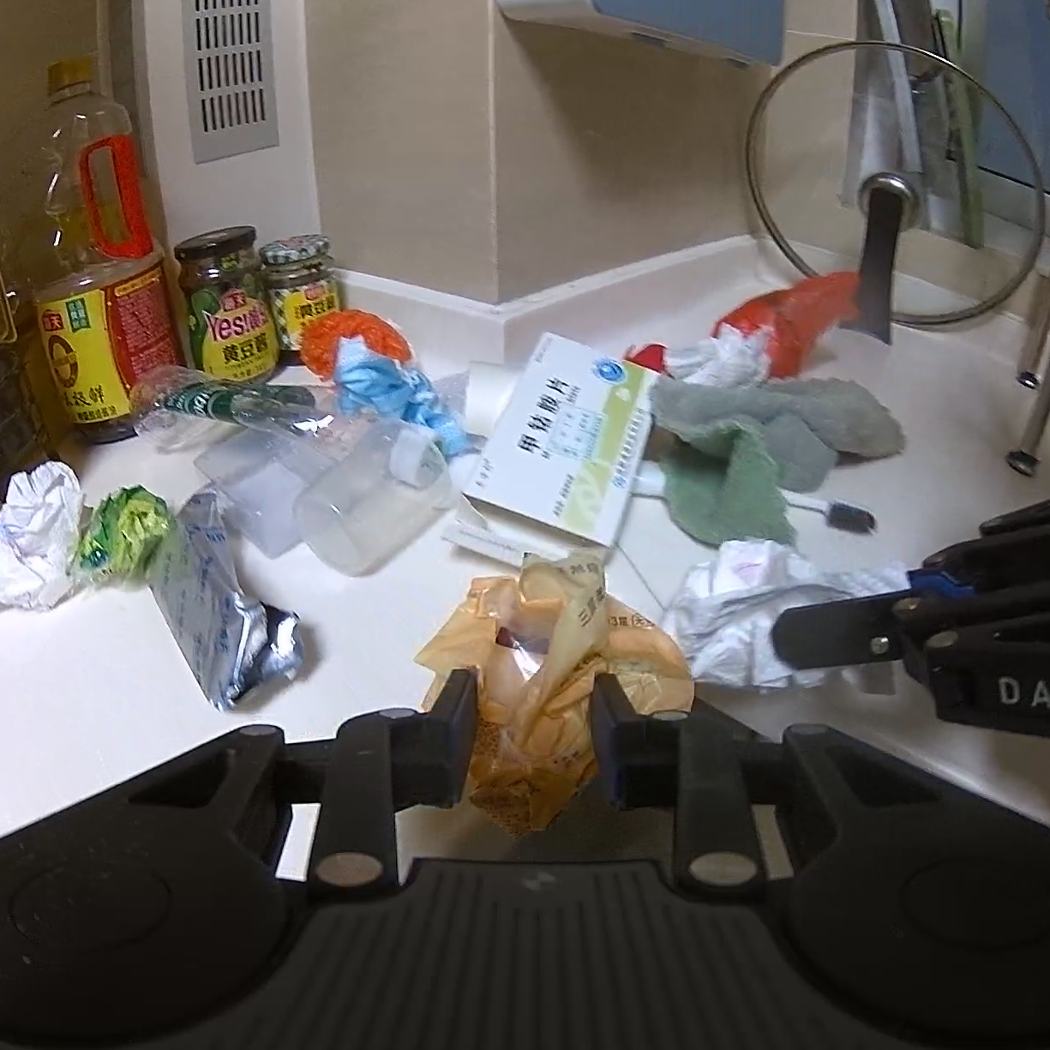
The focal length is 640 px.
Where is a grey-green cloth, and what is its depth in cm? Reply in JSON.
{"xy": [759, 442], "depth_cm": 26.8}
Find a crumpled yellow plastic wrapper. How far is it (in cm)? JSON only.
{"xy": [555, 639], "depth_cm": 14.8}
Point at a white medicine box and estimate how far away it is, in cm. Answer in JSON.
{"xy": [561, 442], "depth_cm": 30.2}
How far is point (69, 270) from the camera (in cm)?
32.5
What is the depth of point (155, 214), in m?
0.40
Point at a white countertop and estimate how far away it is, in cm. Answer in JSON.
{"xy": [399, 622], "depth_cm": 27.1}
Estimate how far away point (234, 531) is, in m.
0.32
